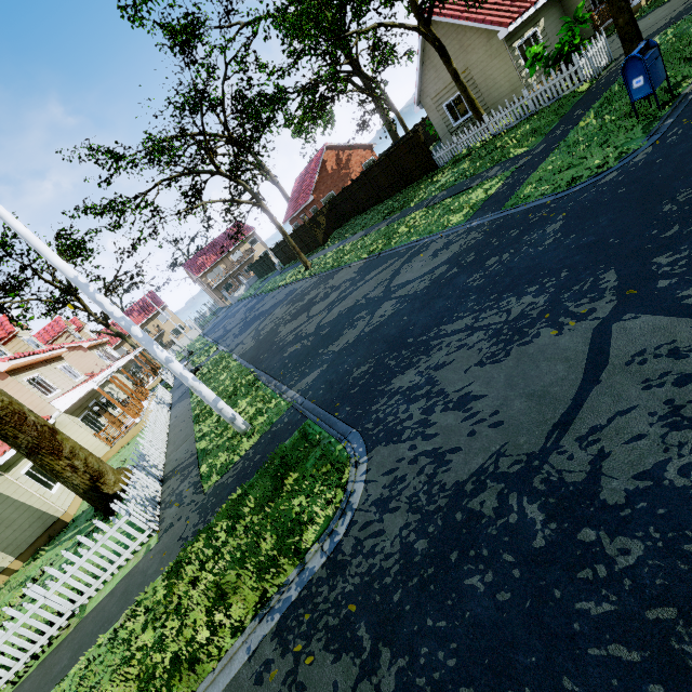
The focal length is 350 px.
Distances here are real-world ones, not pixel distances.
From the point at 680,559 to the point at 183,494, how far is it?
28.7 feet

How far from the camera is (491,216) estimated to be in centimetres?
920

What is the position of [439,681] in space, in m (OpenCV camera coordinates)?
(0.69, 2.49, 2.56)

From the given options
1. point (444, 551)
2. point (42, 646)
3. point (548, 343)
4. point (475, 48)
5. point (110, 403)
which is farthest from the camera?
point (110, 403)

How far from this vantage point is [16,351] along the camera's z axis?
20.1 meters

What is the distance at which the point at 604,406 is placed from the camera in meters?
3.33

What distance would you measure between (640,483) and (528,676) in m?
1.60

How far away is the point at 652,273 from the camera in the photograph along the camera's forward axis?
13.8 ft

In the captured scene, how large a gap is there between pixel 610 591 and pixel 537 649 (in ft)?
2.05

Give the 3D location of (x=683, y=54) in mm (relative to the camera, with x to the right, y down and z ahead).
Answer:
(8339, -7191, 8539)

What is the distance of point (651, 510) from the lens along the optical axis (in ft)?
8.26

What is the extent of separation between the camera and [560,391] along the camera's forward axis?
12.4ft

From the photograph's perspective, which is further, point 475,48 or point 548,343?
point 475,48

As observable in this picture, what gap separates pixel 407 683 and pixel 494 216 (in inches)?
370

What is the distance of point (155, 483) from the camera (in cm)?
936

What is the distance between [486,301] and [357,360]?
3.00m

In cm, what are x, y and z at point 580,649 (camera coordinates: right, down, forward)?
(151, 195, 223)

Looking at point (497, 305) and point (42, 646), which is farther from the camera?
point (42, 646)

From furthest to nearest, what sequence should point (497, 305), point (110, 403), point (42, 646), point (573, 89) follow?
point (110, 403) > point (573, 89) > point (42, 646) > point (497, 305)

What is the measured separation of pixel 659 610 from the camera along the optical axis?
213cm

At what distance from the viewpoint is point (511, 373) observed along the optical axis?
444cm

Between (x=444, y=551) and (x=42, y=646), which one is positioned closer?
(x=444, y=551)

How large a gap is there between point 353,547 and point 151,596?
430cm
